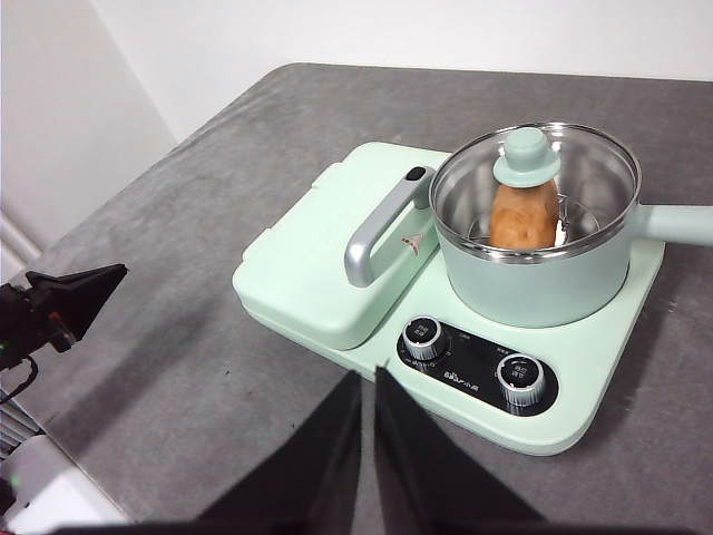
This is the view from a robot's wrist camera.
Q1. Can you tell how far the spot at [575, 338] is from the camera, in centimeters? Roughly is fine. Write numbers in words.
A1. Thirty-nine centimetres

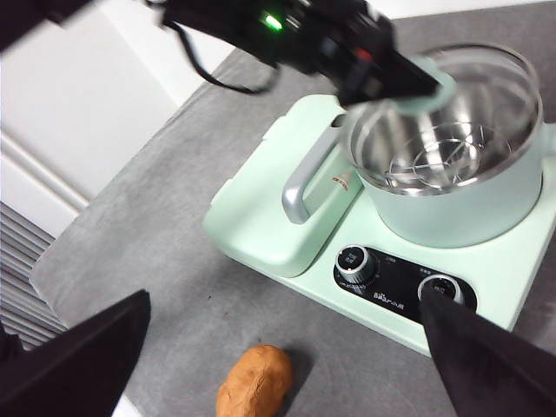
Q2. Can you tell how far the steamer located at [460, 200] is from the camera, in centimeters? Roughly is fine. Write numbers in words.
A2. Thirty centimetres

